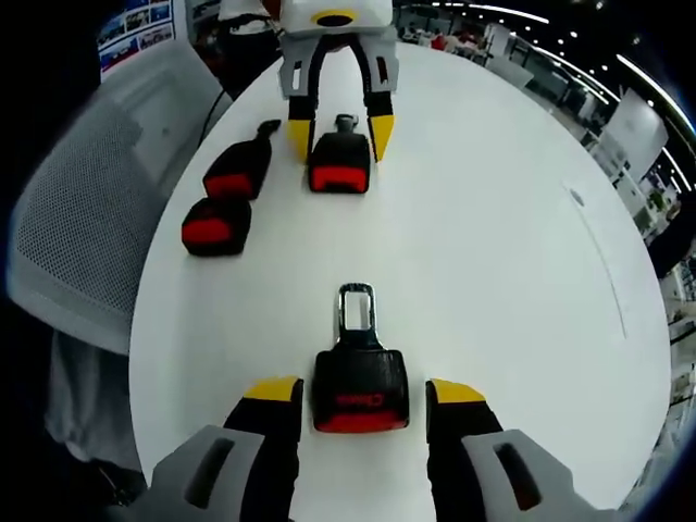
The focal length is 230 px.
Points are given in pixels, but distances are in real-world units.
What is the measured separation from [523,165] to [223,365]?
453mm

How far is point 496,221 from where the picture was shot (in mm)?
204

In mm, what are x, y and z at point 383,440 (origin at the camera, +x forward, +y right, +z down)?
(116, 18, 109)

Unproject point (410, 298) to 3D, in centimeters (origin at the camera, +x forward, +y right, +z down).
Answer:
(16.1, 4.0, 2.1)

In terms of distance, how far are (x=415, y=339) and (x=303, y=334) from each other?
0.247 feet

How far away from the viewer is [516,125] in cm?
36.1

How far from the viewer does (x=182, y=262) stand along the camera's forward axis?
16.0 cm

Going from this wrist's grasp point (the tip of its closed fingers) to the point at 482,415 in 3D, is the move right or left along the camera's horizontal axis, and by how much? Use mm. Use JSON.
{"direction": "right", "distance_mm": 48}

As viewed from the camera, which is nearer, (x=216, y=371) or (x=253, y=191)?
(x=216, y=371)

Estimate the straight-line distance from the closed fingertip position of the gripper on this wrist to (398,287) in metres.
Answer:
0.07

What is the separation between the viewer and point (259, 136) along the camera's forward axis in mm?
233

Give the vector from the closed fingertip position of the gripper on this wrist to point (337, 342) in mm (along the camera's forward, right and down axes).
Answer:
(17, -15, -15)

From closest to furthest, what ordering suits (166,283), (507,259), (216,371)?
(216,371) → (166,283) → (507,259)

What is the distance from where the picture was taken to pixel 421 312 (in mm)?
157

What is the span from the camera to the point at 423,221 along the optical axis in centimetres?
19.4

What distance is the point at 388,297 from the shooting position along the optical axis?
0.527ft

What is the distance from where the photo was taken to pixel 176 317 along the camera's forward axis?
139 mm

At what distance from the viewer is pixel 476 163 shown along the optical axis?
9.75 inches

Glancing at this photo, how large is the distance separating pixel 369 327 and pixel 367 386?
4.4 cm

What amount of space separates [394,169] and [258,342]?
0.668 feet

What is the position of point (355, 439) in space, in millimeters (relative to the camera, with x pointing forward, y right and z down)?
(116, 0, 107)

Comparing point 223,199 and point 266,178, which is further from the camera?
point 266,178

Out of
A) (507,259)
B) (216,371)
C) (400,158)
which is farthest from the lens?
(400,158)

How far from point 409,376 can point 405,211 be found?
5.34 inches

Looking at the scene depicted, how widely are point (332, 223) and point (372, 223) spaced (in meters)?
0.03

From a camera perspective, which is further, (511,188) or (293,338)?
(511,188)

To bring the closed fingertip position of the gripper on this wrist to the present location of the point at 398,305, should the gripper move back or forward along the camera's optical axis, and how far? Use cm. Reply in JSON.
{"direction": "forward", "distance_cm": 3.3}
